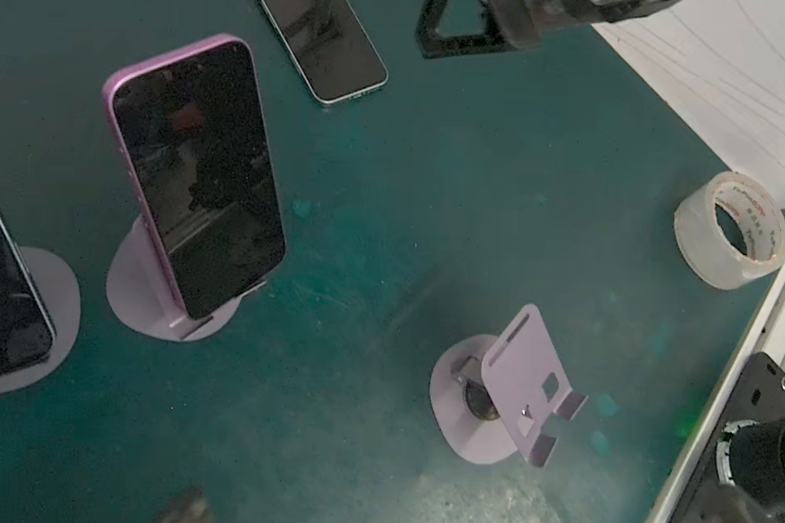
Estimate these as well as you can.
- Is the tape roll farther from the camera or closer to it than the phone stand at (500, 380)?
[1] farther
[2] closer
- 1
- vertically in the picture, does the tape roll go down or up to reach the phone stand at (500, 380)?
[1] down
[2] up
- 1
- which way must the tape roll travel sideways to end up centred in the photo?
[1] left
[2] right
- 1
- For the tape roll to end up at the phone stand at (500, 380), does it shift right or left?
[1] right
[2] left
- 2
